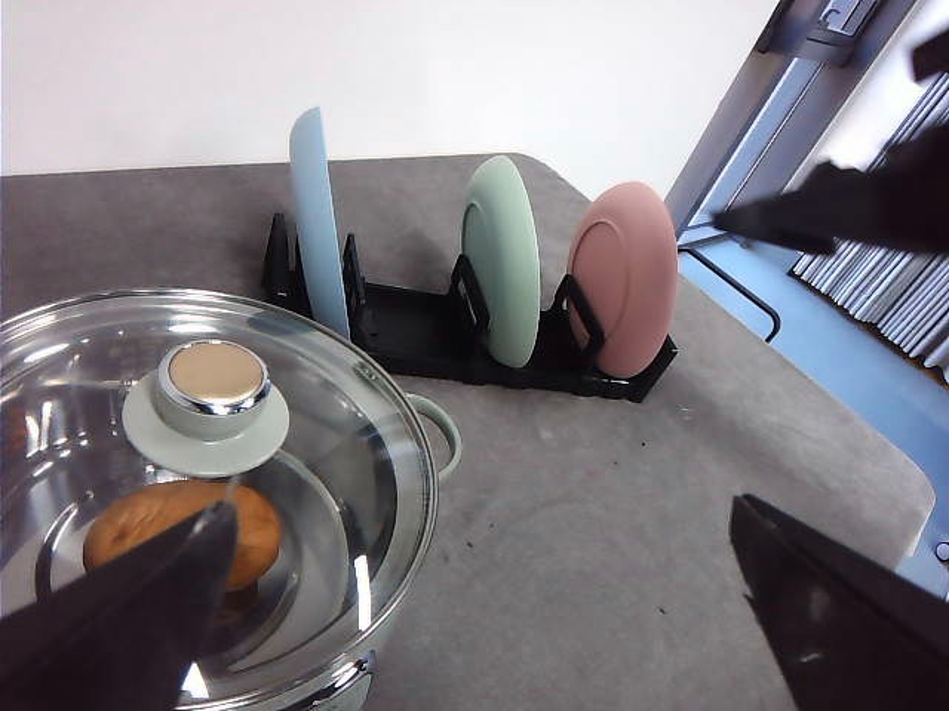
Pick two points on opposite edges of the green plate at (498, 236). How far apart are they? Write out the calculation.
Physical size ≈ 19.0 cm
Edge pixels: (488, 160), (514, 366)
Size in pixels = √((514 - 488)² + (366 - 160)²) = 208 px
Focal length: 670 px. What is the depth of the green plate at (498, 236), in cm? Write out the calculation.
Distance from the camera = focal length × physical size / size in pixels = 670 × 19.0 / 208 = 61.2 cm
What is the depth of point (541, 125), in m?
1.196
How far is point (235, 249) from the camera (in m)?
0.684
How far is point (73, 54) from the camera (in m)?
0.616
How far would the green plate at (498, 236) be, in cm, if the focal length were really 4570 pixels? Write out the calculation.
Distance from the camera = focal length × physical size / size in pixels = 4570 × 19.0 / 208 = 417.5 cm
